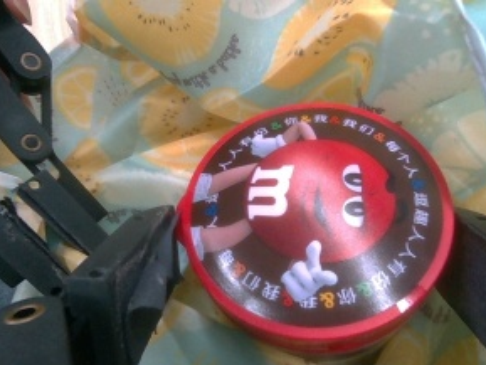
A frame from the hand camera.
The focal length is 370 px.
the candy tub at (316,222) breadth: 5.5 cm
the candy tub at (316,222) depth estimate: 7.4 cm
